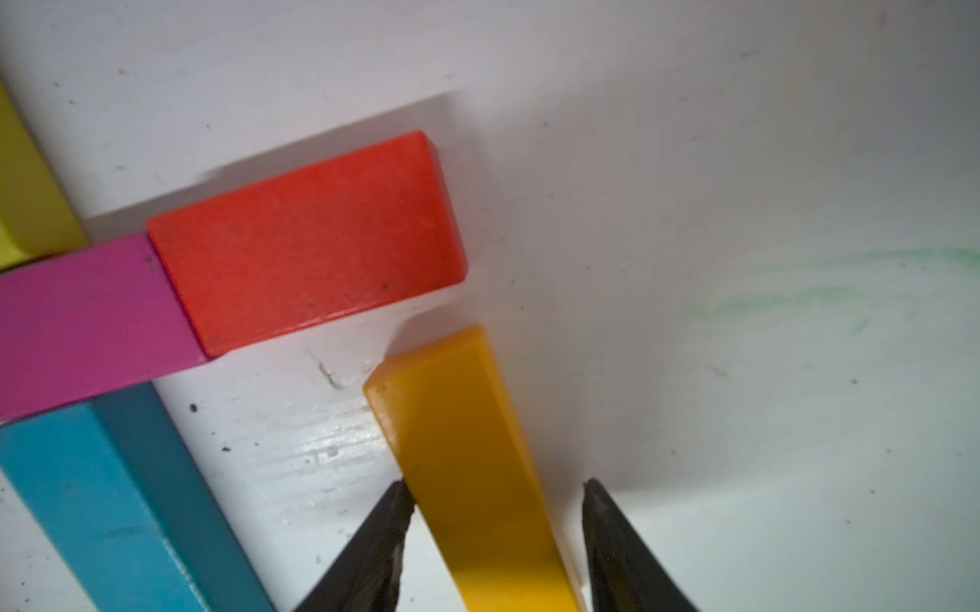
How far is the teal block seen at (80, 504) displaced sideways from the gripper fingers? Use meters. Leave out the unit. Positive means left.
0.10

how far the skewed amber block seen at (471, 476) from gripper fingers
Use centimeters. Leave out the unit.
2

